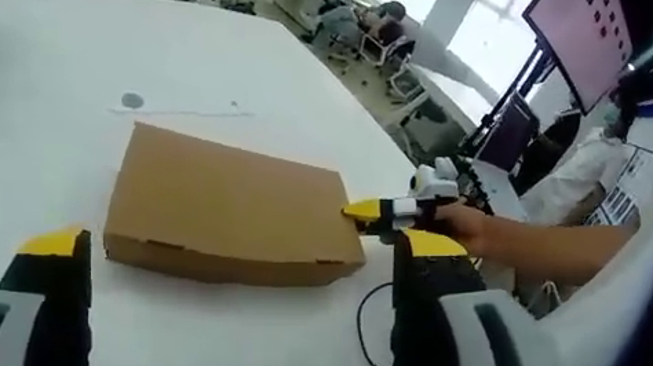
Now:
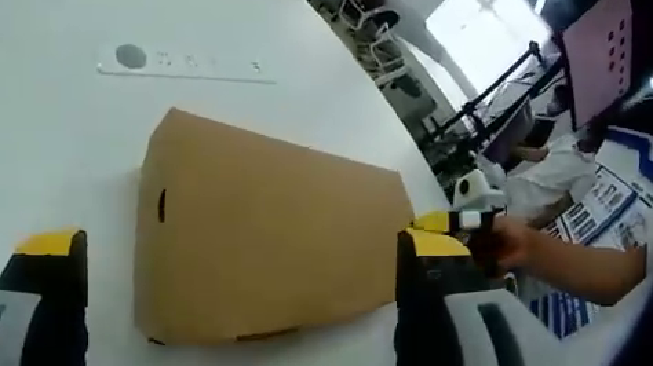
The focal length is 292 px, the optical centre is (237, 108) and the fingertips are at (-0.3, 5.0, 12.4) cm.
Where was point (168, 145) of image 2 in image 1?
[134, 154]
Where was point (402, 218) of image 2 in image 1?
[338, 206]
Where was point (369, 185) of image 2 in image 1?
[307, 181]
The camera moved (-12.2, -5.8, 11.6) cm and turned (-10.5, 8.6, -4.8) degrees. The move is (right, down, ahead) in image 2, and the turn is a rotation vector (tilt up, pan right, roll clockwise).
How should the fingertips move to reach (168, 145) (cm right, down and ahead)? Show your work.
Match in image 1: (134, 154)
Lens distortion: too large to triangulate
Depth: about 18.2 cm
Right of the camera = (x - centre x) * depth / focal length = (168 - 237) * 18.2 / 292 = -4.3 cm
Down from the camera = (y - centre y) * depth / focal length = (145 - 108) * 18.2 / 292 = 2.3 cm
Offset = (right, down, depth) - fingertips = (-4.3, 2.3, 18.2) - (-0.3, 5.0, 12.4) = (-4.0, -2.7, 5.8) cm
If I closed now, would that point be between the fingertips? no
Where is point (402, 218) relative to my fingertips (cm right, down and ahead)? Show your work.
Match in image 1: (338, 206)
Lens distortion: too large to triangulate
Depth: about 26.8 cm
Right of the camera: about 18.3 cm
Down from the camera: about 12.2 cm
Offset = (right, down, depth) - fingertips = (18.3, 12.2, 26.8) - (-0.3, 5.0, 12.4) = (18.6, 7.2, 14.4) cm
If I closed now, would that point be between the fingertips? no
